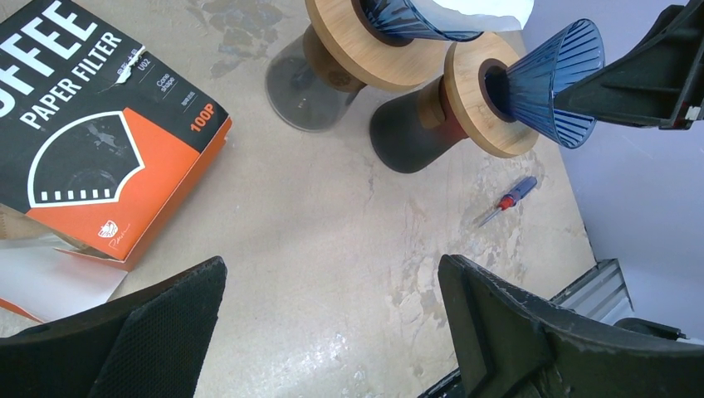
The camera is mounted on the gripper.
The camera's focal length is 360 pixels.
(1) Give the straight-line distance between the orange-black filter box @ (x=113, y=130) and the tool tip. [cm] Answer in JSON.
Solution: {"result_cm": 18.0}
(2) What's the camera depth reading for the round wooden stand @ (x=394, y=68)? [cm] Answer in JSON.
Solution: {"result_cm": 25.2}
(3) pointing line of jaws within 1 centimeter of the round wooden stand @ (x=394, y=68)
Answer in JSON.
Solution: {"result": false}
